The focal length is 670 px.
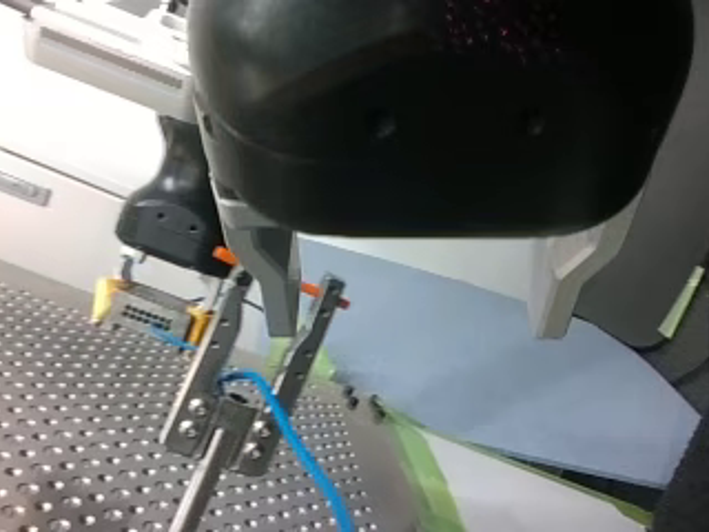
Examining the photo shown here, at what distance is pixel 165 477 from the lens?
37.7 centimetres

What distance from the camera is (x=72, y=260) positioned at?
42.68 inches

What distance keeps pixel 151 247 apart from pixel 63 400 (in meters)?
0.11

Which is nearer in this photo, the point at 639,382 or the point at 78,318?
the point at 78,318

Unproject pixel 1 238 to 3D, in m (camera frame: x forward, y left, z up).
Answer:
(1.067, 0.551, 0.043)

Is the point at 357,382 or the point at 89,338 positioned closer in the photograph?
the point at 89,338

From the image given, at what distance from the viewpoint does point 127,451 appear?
38.7 centimetres

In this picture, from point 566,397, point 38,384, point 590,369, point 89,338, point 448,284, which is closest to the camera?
point 38,384

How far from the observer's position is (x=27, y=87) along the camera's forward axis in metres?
1.04

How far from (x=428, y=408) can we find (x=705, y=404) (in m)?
0.50

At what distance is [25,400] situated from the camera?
0.40m

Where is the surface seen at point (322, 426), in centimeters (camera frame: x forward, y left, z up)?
(55.3, 2.7, -13.3)

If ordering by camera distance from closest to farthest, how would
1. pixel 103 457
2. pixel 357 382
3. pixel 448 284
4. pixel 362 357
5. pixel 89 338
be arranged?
pixel 103 457 < pixel 89 338 < pixel 357 382 < pixel 362 357 < pixel 448 284

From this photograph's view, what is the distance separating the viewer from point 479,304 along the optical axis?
44.58 inches

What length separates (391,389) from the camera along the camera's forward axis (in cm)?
76.5

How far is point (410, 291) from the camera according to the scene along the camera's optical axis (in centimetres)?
108.9

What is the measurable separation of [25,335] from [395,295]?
63.8 cm

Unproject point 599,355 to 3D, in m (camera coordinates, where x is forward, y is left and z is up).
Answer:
(1.083, -0.397, -0.146)

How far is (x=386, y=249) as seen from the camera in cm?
119.3

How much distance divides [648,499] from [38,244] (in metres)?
0.94

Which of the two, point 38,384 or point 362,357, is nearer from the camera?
point 38,384

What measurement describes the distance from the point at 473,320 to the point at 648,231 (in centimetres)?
33.8

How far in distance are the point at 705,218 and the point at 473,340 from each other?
0.45 m
